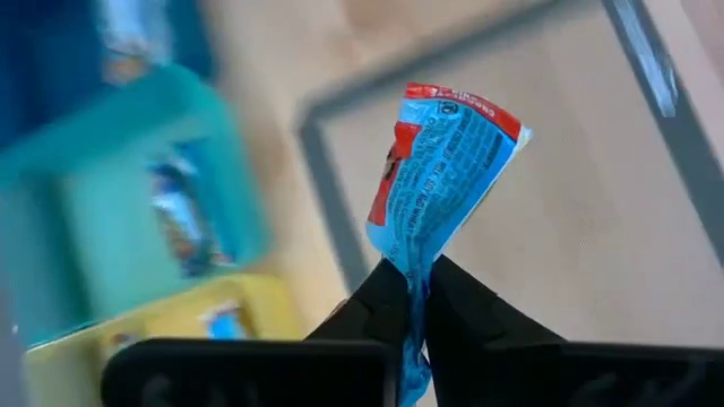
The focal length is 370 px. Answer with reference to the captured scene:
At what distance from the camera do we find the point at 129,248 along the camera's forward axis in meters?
0.389

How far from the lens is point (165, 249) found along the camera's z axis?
0.376 meters

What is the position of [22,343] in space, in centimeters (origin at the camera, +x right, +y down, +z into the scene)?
(-32.2, 12.7, 34.0)

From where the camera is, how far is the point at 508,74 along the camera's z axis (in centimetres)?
29.5

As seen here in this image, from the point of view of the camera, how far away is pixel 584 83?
0.280 m

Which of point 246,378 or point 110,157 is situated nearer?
point 246,378

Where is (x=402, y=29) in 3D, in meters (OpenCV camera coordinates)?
(0.032, -0.156, 0.320)

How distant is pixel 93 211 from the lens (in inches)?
15.92

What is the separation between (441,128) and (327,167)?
0.829 ft

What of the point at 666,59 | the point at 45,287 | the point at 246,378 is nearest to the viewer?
the point at 246,378

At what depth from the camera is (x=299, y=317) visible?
0.338m

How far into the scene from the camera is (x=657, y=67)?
26.7cm

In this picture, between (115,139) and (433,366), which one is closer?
(433,366)

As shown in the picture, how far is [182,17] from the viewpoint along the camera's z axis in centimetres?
37.5

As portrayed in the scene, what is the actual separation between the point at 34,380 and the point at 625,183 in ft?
1.770

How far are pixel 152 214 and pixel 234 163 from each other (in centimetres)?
11.3

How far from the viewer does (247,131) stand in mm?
359

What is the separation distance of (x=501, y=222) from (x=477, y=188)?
0.736 ft

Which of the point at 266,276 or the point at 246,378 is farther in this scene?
the point at 266,276

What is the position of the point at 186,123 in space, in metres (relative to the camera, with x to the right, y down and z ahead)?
(-0.183, -0.086, 0.373)

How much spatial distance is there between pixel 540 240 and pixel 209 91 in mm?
338

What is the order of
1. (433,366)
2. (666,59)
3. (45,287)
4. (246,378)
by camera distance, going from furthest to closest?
(45,287) > (666,59) > (433,366) > (246,378)

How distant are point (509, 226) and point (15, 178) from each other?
0.485 m
